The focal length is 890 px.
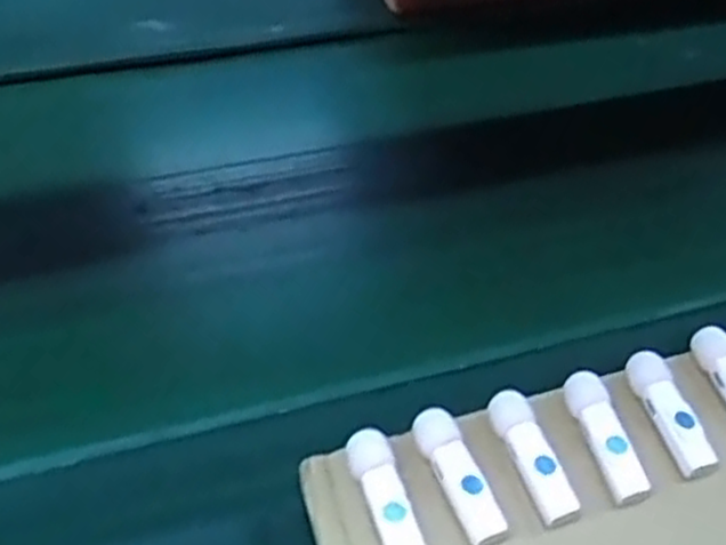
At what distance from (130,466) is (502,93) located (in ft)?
1.679

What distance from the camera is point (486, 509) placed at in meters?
0.374

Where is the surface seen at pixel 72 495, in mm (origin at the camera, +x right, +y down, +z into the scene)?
(-140, 108, 455)

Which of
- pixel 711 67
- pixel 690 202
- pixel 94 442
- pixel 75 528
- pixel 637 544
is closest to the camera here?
pixel 637 544

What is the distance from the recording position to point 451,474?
1.270ft

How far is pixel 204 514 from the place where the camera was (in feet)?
1.448

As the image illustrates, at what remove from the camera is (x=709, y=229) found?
0.621 m

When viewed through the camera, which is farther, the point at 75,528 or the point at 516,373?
the point at 516,373

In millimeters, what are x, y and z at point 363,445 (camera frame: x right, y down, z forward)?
(1, 76, 396)

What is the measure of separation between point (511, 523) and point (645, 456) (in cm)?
7.1

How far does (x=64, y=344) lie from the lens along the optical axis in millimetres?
561

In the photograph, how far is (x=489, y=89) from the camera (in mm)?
829

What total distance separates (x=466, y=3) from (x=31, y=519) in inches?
23.65

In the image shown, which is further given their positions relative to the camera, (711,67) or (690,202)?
(711,67)

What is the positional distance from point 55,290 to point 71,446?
0.140 m

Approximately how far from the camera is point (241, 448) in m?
0.472

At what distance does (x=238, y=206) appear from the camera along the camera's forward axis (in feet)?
2.064

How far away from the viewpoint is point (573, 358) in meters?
0.511

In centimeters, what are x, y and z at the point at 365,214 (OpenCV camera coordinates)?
(0.3, -4.1, 63.8)

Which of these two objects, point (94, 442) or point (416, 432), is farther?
point (94, 442)

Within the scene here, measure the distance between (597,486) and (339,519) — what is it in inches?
4.47

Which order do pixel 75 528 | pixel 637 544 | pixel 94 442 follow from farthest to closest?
pixel 94 442, pixel 75 528, pixel 637 544

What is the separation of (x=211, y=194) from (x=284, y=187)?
51 mm
